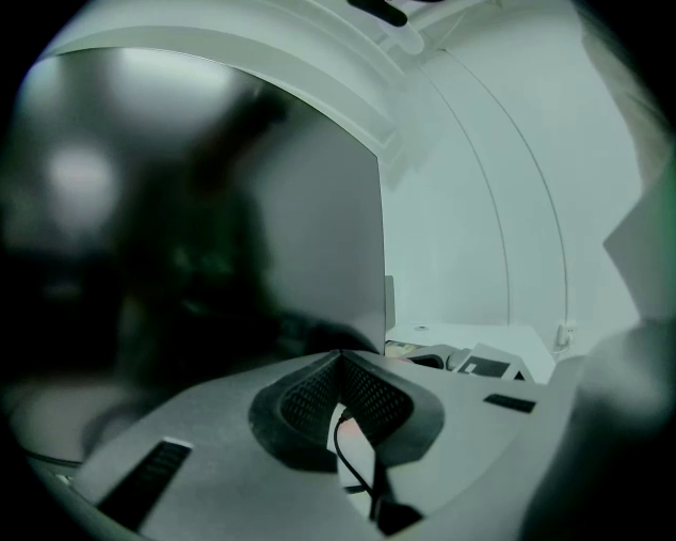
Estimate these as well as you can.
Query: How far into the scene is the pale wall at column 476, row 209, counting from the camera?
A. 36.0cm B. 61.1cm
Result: B
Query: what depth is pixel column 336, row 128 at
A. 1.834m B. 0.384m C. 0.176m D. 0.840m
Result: C
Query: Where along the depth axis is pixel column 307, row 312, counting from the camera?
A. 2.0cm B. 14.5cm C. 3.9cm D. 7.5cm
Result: B
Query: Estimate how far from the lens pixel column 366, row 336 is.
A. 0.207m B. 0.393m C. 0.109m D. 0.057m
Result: A
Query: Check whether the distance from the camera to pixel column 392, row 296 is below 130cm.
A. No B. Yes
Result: B
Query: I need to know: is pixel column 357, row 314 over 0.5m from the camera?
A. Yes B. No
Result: B
